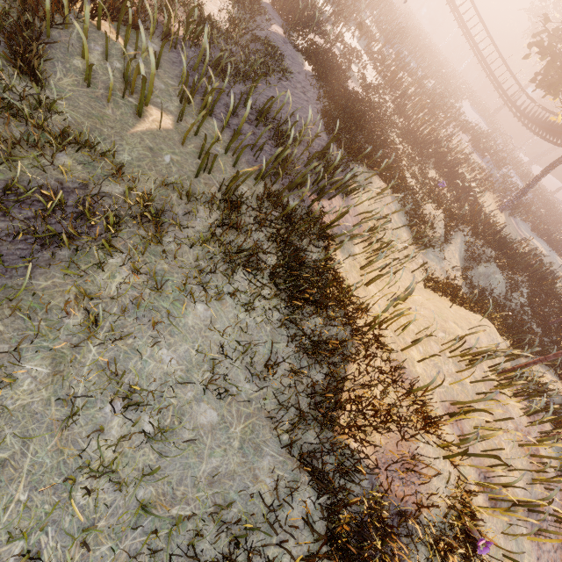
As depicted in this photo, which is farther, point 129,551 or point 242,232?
point 242,232

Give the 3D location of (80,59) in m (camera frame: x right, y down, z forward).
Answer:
(-3.94, -4.35, 5.51)

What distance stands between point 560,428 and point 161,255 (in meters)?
13.9

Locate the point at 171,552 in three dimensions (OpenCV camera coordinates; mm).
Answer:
(-1232, 3062, 3166)

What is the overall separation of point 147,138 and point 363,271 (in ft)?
22.7

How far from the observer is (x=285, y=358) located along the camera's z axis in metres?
5.18

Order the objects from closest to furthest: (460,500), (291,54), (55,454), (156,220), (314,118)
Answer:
1. (55,454)
2. (156,220)
3. (460,500)
4. (314,118)
5. (291,54)

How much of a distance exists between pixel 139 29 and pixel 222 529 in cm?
1040

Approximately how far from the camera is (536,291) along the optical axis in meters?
16.6

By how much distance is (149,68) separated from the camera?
6.58 meters

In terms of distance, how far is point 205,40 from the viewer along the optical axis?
7.14 m

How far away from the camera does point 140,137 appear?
18.0 feet

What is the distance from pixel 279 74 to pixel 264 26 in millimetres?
2701

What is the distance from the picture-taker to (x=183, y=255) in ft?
15.5

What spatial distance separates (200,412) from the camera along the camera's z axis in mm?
4094

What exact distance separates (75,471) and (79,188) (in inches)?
149

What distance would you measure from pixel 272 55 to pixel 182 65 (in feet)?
18.4

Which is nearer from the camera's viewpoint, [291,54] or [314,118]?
[314,118]

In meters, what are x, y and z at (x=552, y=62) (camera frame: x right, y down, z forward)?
(18.83, -15.12, 19.47)

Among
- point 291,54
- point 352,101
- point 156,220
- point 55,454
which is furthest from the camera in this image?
point 352,101

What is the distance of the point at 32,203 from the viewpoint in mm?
3818

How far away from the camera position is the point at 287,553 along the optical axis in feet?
12.3

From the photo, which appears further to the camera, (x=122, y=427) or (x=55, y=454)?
(x=122, y=427)
